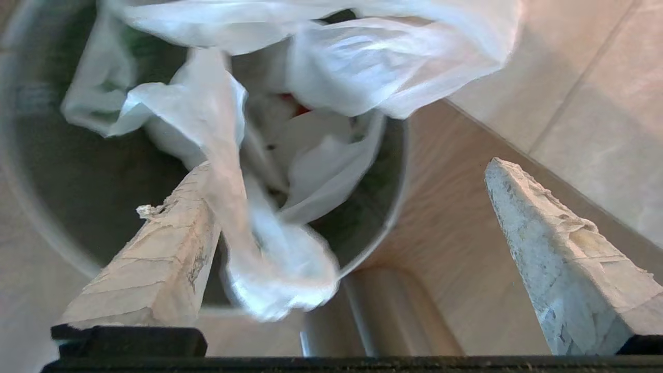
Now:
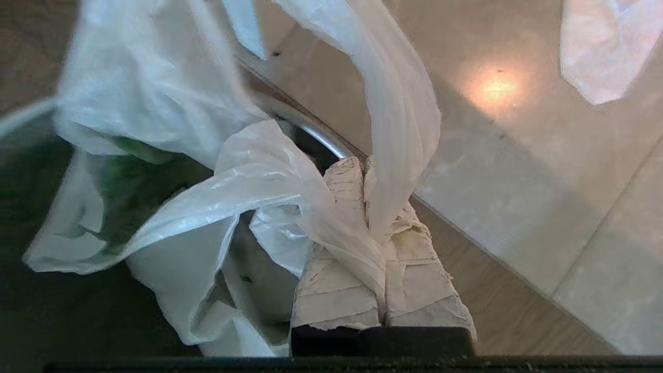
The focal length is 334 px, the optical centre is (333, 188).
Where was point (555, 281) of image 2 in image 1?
[532, 140]
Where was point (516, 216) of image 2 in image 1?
[499, 81]
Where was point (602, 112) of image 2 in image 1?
out of view
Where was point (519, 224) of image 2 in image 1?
[501, 89]
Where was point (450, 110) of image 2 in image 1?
out of view
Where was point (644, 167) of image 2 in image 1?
[625, 19]
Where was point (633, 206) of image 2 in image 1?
[610, 61]
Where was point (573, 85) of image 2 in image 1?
out of view
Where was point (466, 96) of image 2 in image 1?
out of view
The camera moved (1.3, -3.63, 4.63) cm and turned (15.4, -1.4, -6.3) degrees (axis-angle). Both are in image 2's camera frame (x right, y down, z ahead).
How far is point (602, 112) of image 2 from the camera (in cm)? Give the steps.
Same point in image 1: out of view, so can't triangulate
Estimated depth ≈ 50.9 cm
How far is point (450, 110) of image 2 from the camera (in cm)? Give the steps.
Same point in image 1: out of view, so can't triangulate
Estimated depth ≈ 46.9 cm
